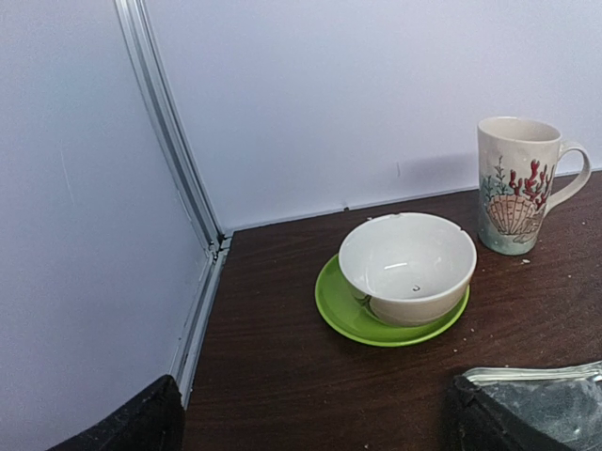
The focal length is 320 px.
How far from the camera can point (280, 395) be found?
24.1 cm

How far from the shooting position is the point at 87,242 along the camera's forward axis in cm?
24.0

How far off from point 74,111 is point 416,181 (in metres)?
0.465

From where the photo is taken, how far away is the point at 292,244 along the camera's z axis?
42.3cm

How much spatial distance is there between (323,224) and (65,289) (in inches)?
13.26

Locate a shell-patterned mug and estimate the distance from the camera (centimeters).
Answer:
(515, 183), 26.1 centimeters

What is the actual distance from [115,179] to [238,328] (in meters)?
0.208

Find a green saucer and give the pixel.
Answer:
(343, 315)

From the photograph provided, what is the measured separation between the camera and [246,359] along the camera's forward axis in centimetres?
27.9

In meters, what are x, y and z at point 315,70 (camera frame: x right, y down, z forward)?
(0.009, -0.222, 0.388)

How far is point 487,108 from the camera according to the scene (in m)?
0.405

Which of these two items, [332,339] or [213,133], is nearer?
[332,339]

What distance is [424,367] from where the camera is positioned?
0.234m

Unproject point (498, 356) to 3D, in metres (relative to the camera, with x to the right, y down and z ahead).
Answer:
(0.160, 0.102, 0.221)

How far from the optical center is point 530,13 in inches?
12.39

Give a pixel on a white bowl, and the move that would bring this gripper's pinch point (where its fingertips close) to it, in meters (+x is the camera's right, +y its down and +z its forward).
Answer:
[406, 266], offset (0.097, -0.022, 0.211)

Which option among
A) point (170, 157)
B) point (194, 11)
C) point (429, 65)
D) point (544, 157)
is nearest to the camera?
point (544, 157)

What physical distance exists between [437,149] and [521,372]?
348 mm

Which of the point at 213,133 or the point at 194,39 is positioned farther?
the point at 213,133

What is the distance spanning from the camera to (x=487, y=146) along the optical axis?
0.884ft
